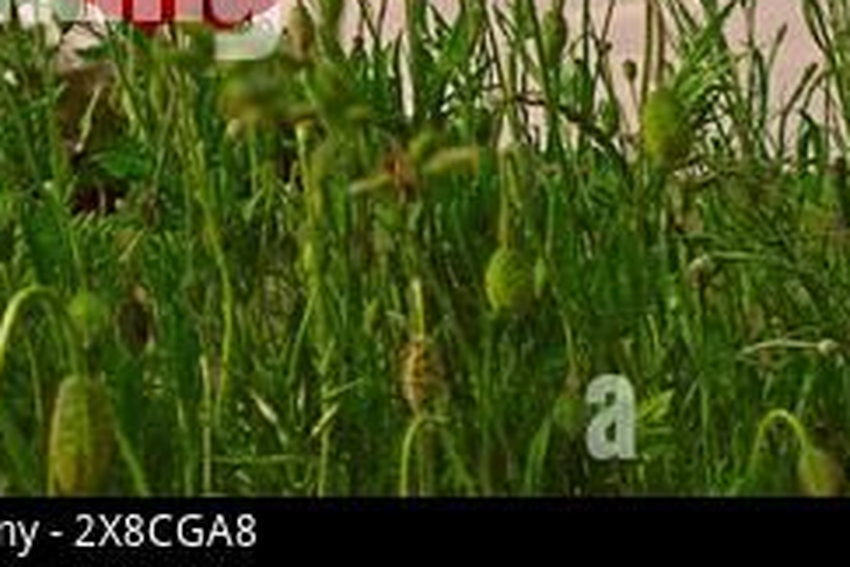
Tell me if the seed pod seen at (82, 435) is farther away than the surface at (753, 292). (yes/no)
no
